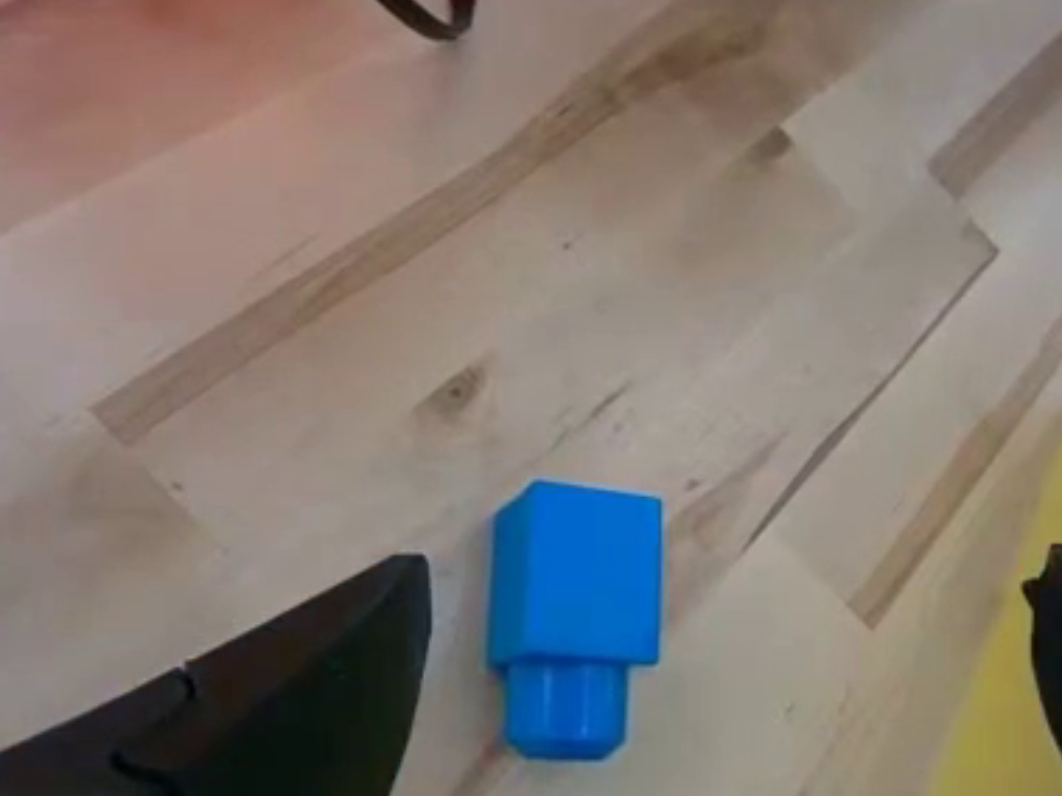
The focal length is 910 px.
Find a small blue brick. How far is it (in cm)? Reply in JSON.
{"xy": [575, 533], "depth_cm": 20.2}
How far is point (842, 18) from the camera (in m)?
0.346
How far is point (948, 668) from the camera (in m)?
0.268
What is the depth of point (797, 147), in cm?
31.4
